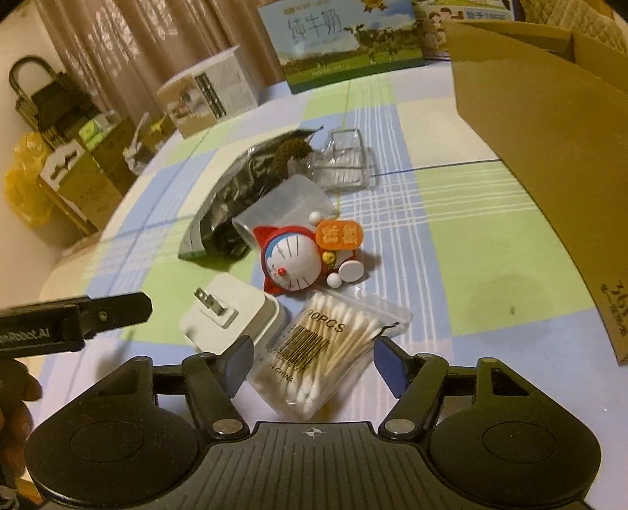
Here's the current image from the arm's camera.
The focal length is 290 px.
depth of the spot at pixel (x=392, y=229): 8.9 in
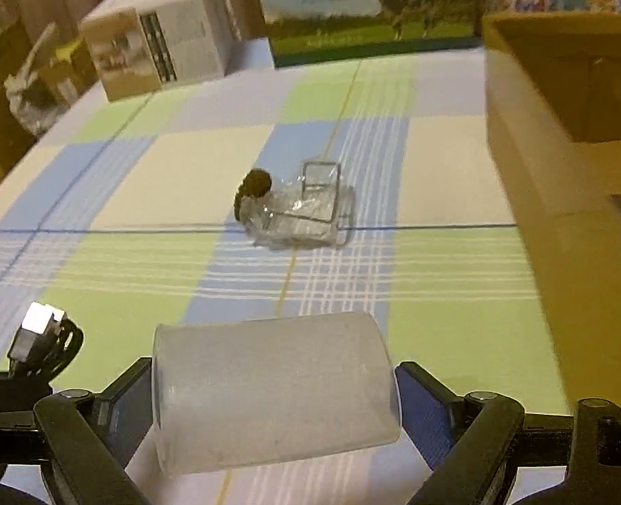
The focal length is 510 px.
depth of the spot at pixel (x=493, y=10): 24.2 in
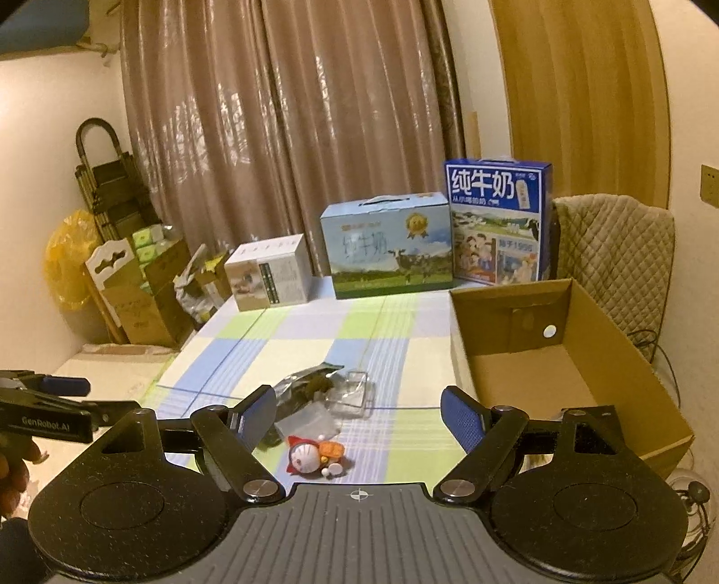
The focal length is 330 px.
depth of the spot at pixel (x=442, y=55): 44.6 in
